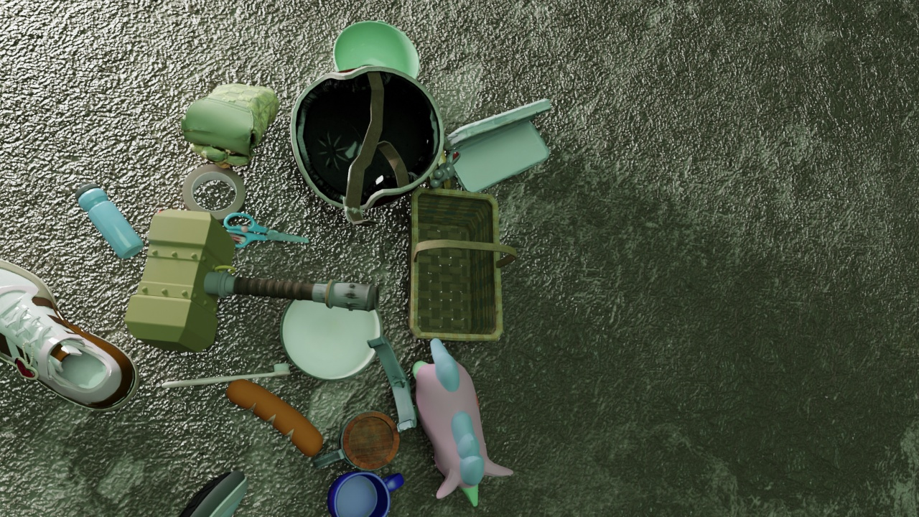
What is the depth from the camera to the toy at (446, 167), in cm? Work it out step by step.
Opposite edges: (456, 151), (436, 188)
Actual size across the line of sight ≈ 6.9 cm
Size in pixels = √((456 - 436)² + (188 - 151)²) = 42 px
Focal length ≈ 660 px
Distance from the camera = focal length × actual size / size in pixels = 660 × 6.9 / 42 = 108.4 cm
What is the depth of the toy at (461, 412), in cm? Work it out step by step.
Opposite edges: (414, 364), (476, 505)
Actual size across the line of sight ≈ 23.1 cm
Size in pixels = √((476 - 414)² + (505 - 364)²) = 154 px
Distance from the camera = focal length × actual size / size in pixels = 660 × 23.1 / 154 = 99.0 cm
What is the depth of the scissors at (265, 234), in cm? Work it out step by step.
Opposite edges: (234, 245), (308, 239)
Actual size across the line of sight ≈ 11.8 cm
Size in pixels = √((308 - 234)² + (245 - 239)²) = 74 px
Distance from the camera = focal length × actual size / size in pixels = 660 × 11.8 / 74 = 105.2 cm
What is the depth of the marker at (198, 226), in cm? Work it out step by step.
Opposite edges: (148, 233), (245, 237)
Actual size across the line of sight ≈ 15.3 cm
Size in pixels = √((245 - 148)² + (237 - 233)²) = 97 px
Distance from the camera = focal length × actual size / size in pixels = 660 × 15.3 / 97 = 104.1 cm
